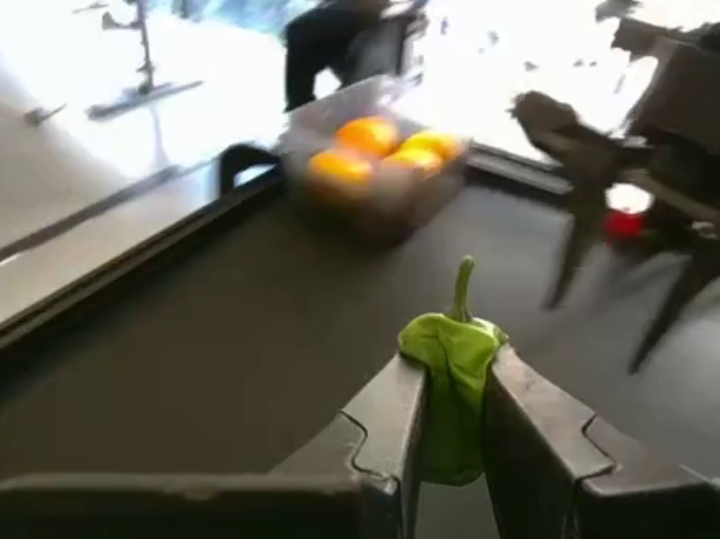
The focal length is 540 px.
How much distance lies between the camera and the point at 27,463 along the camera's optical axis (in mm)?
289

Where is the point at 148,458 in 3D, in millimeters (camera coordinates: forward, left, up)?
(296, 113, -102)

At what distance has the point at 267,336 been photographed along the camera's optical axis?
377 millimetres

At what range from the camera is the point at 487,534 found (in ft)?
0.896

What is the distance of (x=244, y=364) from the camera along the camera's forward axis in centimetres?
35.4

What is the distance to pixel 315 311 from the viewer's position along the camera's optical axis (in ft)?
1.319

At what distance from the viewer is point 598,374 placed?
14.70 inches

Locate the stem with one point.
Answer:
(462, 285)

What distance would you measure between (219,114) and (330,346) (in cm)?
275.3

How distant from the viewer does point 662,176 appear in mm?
244

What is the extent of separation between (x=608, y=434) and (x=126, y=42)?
3.821 metres

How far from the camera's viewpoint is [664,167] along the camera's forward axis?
243 millimetres

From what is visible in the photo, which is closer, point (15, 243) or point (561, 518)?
point (561, 518)

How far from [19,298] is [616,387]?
174.1 cm

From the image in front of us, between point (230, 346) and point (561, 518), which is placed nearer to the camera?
point (561, 518)

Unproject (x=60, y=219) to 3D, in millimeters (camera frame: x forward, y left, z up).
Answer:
(2011, 1069, 180)

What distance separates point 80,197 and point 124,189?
0.525ft

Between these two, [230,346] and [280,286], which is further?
[280,286]
